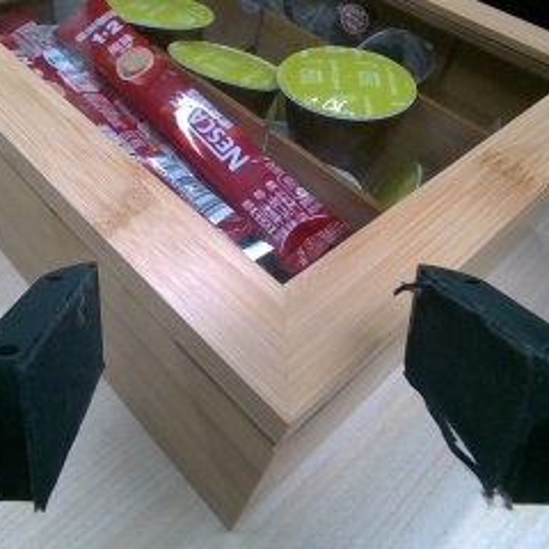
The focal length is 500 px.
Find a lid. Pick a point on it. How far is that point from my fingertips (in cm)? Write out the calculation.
Where the fingertips would meet: at (257, 307), depth ≈ 11.4 cm
Lid: at (344, 83), depth ≈ 18.7 cm
Ahead = object depth - fingertip depth = 18.7 - 11.4 = 7.3 cm
Right of the fingertips ≈ 3.9 cm
Down from the fingertips ≈ -8.0 cm
Total distance = sqrt(ahead^2 + right^2 + down^2) = sqrt(7.3^2 + 3.9^2 + (-8.0)^2) = 11.5 cm
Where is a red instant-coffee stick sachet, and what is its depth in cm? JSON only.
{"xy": [298, 223], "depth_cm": 16.3}
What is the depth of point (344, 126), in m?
0.18
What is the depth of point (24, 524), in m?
0.16
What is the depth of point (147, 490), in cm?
16.5
